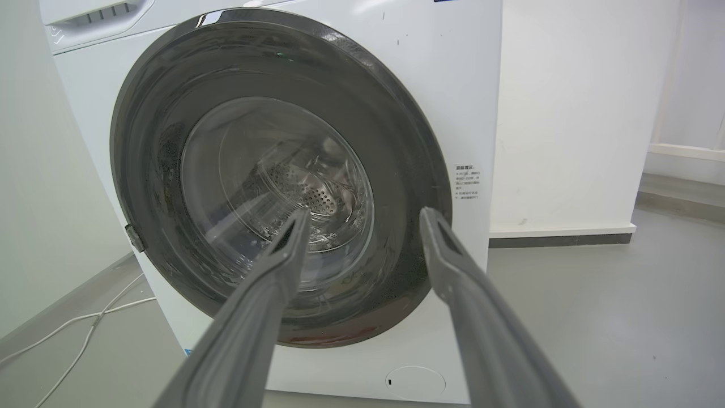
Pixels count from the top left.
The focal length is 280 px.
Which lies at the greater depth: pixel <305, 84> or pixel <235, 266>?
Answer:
Pixel <235, 266>
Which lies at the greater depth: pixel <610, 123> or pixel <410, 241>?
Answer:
Pixel <610, 123>
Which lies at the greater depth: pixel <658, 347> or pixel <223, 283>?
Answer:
Pixel <658, 347>
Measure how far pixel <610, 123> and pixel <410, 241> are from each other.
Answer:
Approximately 77.7 cm
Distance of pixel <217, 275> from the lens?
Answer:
Approximately 48.2 cm
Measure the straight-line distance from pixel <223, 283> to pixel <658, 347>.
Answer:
Approximately 92.6 cm
